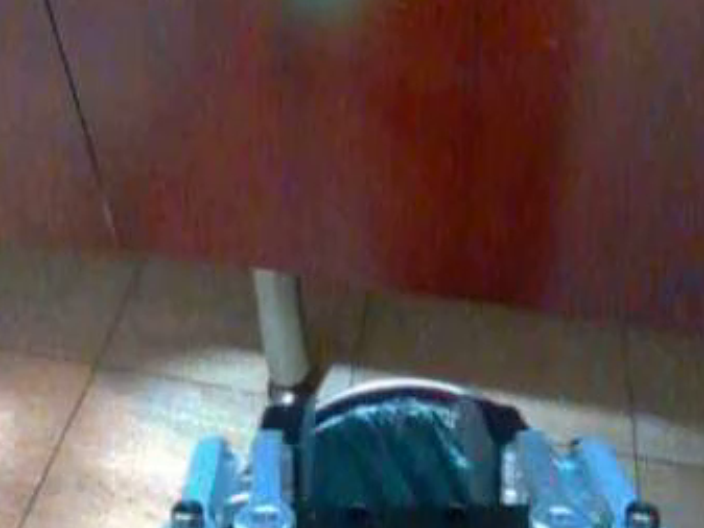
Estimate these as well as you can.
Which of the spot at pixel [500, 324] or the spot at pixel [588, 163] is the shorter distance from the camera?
The spot at pixel [588, 163]
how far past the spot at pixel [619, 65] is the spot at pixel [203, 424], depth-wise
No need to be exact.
336 mm
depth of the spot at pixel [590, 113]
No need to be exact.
464 mm
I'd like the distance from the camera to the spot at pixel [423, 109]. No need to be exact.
490 mm
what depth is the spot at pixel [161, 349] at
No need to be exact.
837 mm
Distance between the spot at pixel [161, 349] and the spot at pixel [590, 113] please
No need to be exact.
566 mm
